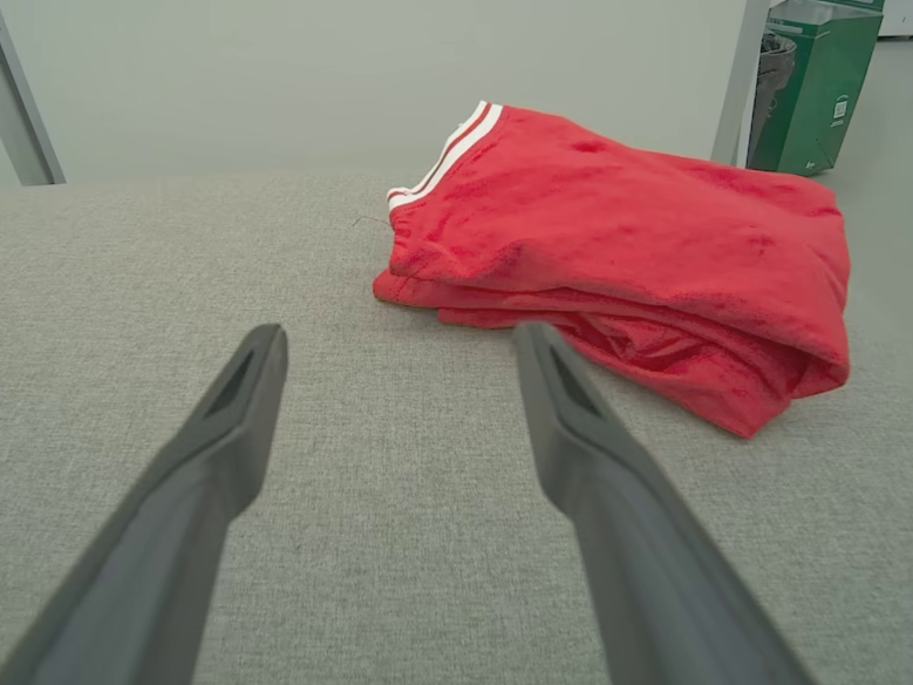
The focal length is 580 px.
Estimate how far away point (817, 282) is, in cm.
22.2
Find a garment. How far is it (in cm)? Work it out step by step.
Pixel: (626, 237)
Edge pixels: (391, 212), (844, 325)
Span in the image = √((844 − 391)² + (325 − 212)²) = 467 px
Physical span ≈ 18.7 cm
Depth = focal length × physical span ÷ span in the image = 580 × 18.7 ÷ 467 = 23.2 cm
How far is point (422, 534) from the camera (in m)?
0.205
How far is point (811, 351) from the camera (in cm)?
21.1
